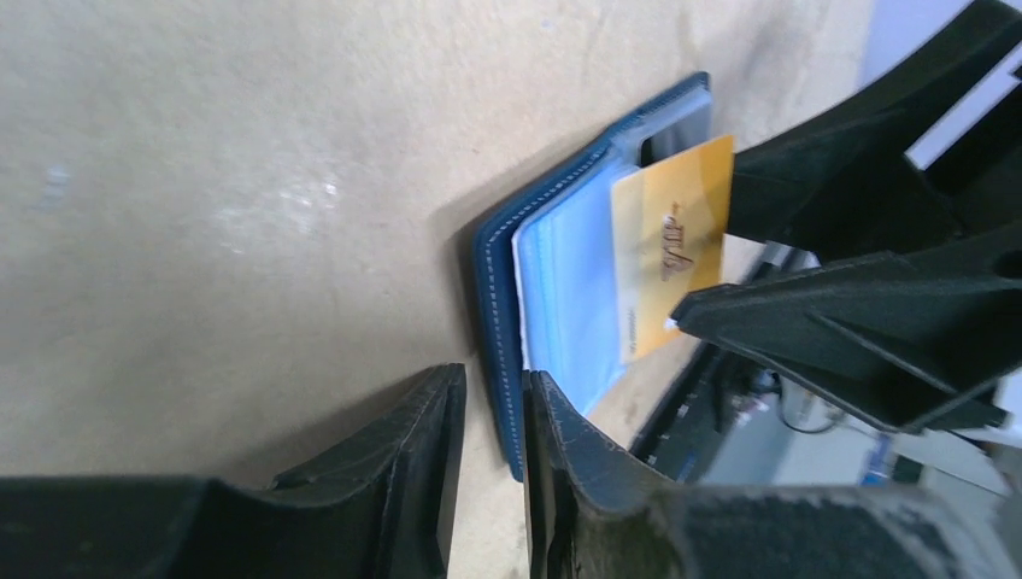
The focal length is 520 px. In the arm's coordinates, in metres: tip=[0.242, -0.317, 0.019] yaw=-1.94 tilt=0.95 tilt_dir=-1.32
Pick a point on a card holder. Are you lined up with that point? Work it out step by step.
Card holder: at (527, 294)
Where the gripper would land if lowered straight down: (461, 365)
Error right in the picture ≈ 0.010 m
Error up in the picture ≈ 0.024 m
Picture right, in the arm's axes = (cos(yaw), sin(yaw)) = (cos(-1.94), sin(-1.94)) = (-0.361, -0.933)
Picture up, in the arm's axes = (-sin(yaw), cos(yaw)) = (0.933, -0.361)
Move = error right × picture right + error up × picture up = 0.010 × (-0.361, -0.933) + 0.024 × (0.933, -0.361) = (0.019, -0.018) m
New position = tip + move = (0.242, -0.317) + (0.019, -0.018) = (0.261, -0.335) m
Distance to move = √(0.019² + (-0.018)²) = 0.026 m
Lined up (within 0.02 m)? 0.026 ≥ 0.02, so no
